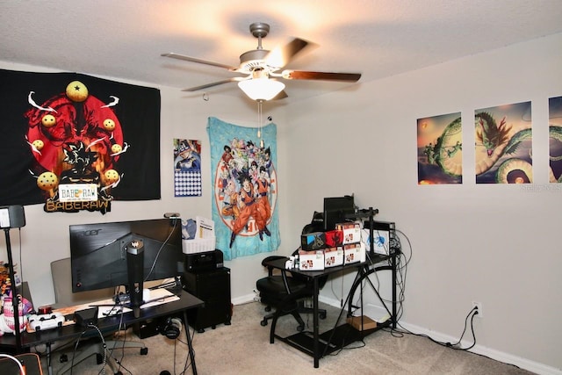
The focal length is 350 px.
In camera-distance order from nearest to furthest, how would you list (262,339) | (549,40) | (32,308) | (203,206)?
(32,308) → (549,40) → (262,339) → (203,206)

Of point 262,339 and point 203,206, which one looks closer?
point 262,339

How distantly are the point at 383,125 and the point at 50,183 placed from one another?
3.17 meters

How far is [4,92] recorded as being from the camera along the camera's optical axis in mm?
2893

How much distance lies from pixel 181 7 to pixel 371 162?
93.8 inches

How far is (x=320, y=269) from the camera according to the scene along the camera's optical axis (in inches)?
111

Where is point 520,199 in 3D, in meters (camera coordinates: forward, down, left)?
(2.71, 0.10, -1.85)

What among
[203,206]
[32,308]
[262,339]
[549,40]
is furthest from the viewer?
[203,206]

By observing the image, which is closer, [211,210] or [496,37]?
[496,37]

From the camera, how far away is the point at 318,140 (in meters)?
4.27

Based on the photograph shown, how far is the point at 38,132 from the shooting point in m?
3.03

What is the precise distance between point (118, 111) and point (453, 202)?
328cm

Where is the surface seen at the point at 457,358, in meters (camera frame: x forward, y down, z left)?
(2.84, 1.39, -1.43)

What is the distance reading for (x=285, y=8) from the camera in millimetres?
2107

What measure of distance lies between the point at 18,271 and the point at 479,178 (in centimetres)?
395

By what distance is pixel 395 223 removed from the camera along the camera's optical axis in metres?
3.51

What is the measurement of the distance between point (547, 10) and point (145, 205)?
3.63m

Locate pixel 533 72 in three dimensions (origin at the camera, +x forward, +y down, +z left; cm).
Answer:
(262, -86, -189)

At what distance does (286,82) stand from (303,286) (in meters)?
2.12

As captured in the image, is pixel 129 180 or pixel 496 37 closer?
pixel 496 37

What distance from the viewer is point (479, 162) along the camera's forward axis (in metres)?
2.92

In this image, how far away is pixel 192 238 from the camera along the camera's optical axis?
363 centimetres

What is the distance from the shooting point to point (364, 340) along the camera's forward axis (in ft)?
10.5
